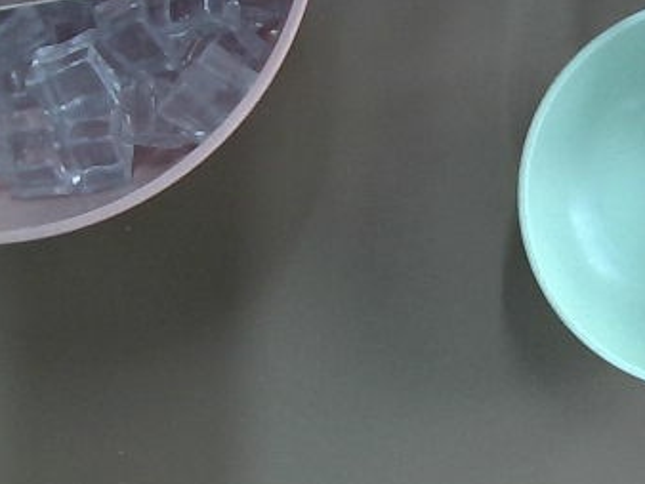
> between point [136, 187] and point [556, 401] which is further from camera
point [556, 401]
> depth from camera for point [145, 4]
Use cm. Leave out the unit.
29.0
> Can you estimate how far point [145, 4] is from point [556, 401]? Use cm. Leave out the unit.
21.4
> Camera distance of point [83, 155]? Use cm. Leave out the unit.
30.7
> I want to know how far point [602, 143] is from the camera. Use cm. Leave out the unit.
33.7
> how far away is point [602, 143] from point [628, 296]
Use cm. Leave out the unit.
6.1
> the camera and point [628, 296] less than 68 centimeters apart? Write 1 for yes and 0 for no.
1
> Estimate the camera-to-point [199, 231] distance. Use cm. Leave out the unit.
35.6
